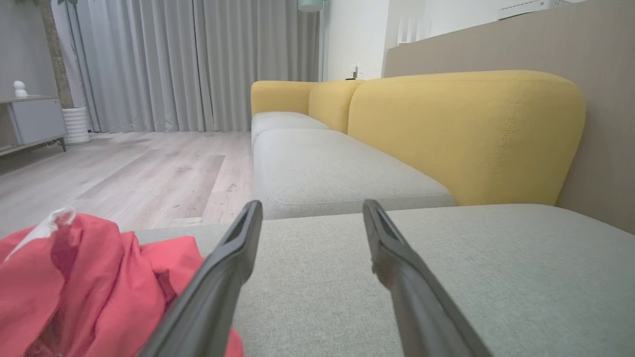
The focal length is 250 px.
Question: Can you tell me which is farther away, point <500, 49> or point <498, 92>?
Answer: point <500, 49>

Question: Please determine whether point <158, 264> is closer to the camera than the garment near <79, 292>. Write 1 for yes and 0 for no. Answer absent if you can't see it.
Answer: 0

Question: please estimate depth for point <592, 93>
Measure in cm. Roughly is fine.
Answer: 70

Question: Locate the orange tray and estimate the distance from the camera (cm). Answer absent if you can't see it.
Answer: absent

